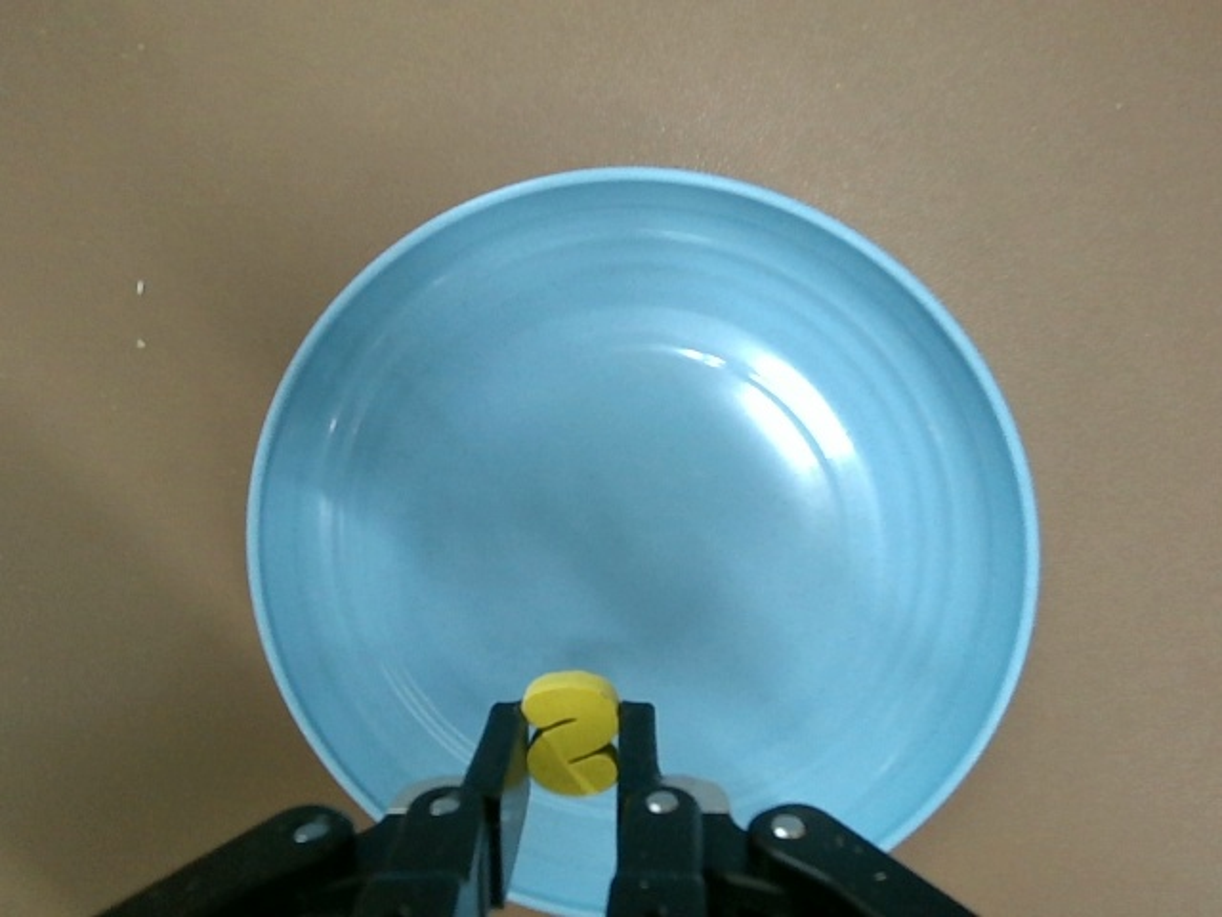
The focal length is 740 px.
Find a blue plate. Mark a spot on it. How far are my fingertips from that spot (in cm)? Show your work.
Where the fingertips would meet: pixel (570, 746), depth ~ 16.4 cm
Blue plate: pixel (634, 425), depth ~ 19.7 cm
Ahead = object depth - fingertip depth = 19.7 - 16.4 = 3.3 cm
Right of the fingertips ~ 1.5 cm
Down from the fingertips ~ -7.3 cm
Total distance = sqrt(ahead**2 + right**2 + down**2) = sqrt(3.3**2 + 1.5**2 + (-7.3)**2) = 8.2 cm
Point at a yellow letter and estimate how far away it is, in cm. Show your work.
Position in the image: (569, 707)
Edges: (569, 671), (569, 793)
Span in the image = 793 - 671 = 122 px
Actual span ~ 2.5 cm
Distance = focal length * actual span / span in the image = 740 * 2.5 / 122 = 15.2 cm
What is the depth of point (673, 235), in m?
0.178
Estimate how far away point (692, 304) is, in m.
0.188
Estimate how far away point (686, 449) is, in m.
0.198
